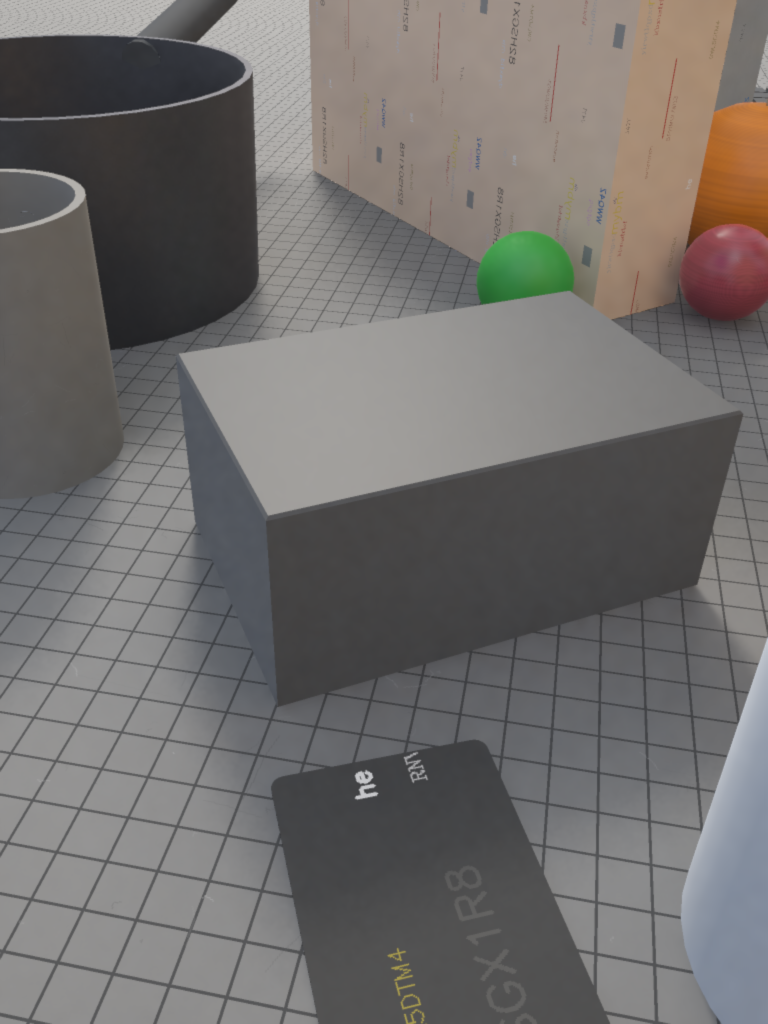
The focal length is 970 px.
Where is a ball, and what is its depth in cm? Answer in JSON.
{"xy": [726, 272], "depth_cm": 42.2}
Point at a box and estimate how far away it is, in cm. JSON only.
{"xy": [445, 483], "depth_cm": 23.0}
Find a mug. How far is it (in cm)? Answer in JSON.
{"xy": [51, 341], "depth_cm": 30.1}
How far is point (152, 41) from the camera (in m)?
0.485
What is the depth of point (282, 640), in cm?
23.7
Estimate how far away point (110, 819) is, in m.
0.222
